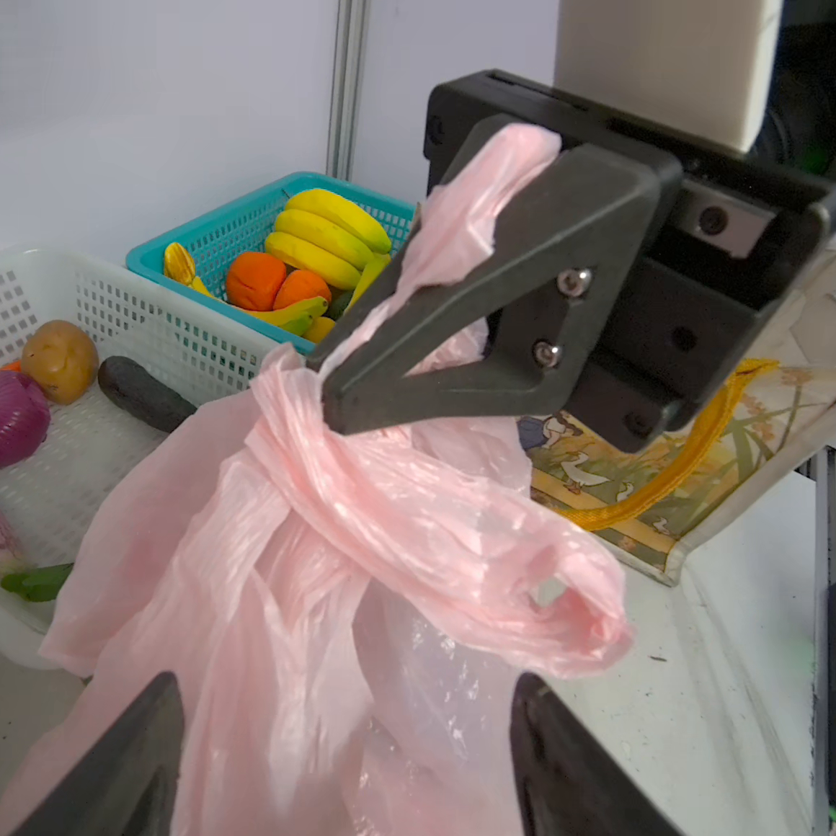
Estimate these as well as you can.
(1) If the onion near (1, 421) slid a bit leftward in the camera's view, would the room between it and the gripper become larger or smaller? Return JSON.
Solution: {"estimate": "larger"}
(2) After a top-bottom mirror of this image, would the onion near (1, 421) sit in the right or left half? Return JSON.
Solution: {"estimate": "left"}
